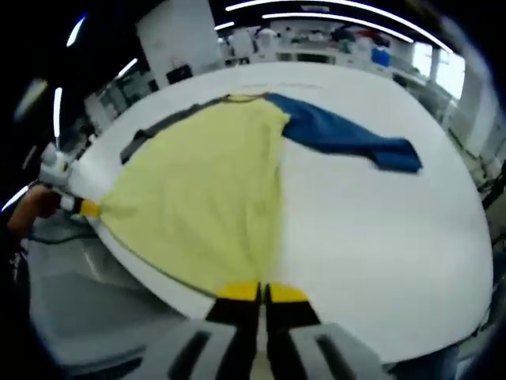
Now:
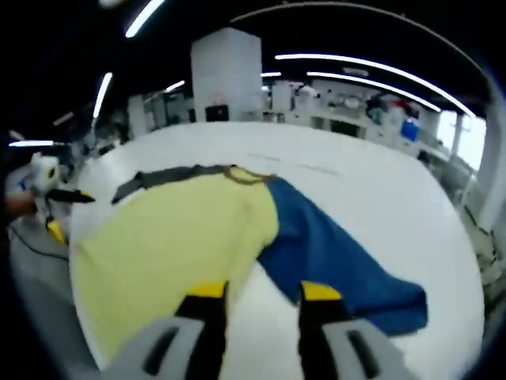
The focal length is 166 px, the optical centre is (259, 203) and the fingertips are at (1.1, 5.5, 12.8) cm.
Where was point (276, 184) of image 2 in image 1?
[272, 96]
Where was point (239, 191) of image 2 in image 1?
[245, 106]
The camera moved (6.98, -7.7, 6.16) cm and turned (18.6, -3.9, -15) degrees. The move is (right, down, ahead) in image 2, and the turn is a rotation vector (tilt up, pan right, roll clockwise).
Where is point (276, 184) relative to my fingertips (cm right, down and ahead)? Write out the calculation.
Match in image 1: (272, 96)
Lens distortion: too large to triangulate
Depth ~ 32.7 cm
Right of the camera ~ 3.4 cm
Down from the camera ~ -3.6 cm
From the fingertips = (right, down, depth) - fingertips = (3.4, -3.6, 32.7) - (1.1, 5.5, 12.8) = (2.3, -9.1, 19.9) cm
If I closed now, would that point be between the fingertips? no
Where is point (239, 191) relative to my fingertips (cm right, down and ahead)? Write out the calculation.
Match in image 1: (245, 106)
Lens distortion: significant, but it mostly cancels in the depth
Corrected for the turn = (245, 106) rotated by (-18.6, 3.9, 15) degrees = (273, 169)
Parallax in x = 273 - 239 = 34 px
Pixels from centre = 273 - 259 = 14 px
Depth = (focal length * move right - pixels from centre * move ahead) / parallax = (166 * 6.98 - 14 * 6.16) / 34 = (1158.68 - 86.24) / 34 = 1072.44 / 34 = 31.5 cm
Right of the camera ~ -3.7 cm
Down from the camera ~ -2.1 cm
From the fingertips = (right, down, depth) - fingertips = (-3.7, -2.1, 31.5) - (1.1, 5.5, 12.8) = (-4.8, -7.6, 18.7) cm
If I closed now, would that point be between the fingertips? no
